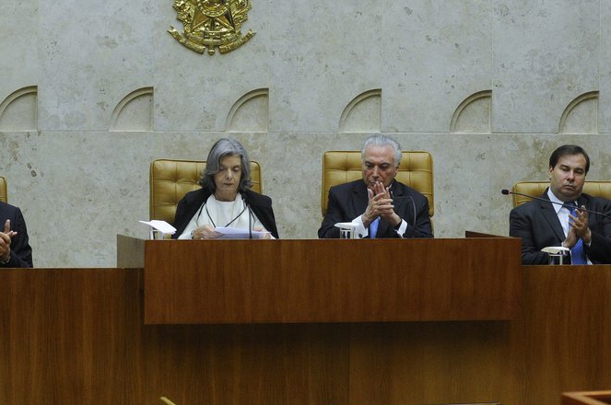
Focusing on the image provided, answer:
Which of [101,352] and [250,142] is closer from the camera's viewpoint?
[101,352]

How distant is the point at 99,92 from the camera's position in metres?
12.1

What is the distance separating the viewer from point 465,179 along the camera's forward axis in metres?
12.6

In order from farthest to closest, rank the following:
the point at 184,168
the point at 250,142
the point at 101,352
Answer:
the point at 250,142 → the point at 184,168 → the point at 101,352

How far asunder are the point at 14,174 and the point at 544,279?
170 inches

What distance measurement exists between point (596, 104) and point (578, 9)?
565 mm

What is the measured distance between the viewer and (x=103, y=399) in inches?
316

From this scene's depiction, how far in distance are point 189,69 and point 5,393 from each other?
15.0 feet

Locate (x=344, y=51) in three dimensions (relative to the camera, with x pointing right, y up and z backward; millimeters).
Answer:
(218, 854, -12399)

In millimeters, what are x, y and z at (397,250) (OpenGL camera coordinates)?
(340, -178, -8118)

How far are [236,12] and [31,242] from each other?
1.70m

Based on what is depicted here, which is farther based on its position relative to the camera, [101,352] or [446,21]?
[446,21]

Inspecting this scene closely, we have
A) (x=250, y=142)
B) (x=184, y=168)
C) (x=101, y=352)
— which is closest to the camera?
(x=101, y=352)

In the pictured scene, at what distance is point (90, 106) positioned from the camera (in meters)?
12.1

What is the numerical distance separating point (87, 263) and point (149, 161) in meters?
0.66

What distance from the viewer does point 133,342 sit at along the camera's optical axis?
808 centimetres

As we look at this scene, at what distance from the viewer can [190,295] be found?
7.91 meters

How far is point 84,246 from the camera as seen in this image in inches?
477

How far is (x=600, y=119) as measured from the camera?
12841mm

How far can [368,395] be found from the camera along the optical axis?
326 inches

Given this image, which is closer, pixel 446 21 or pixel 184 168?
pixel 184 168

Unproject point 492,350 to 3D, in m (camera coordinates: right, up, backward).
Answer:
(0.71, -0.57, -8.41)

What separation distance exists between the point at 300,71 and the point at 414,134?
756 mm
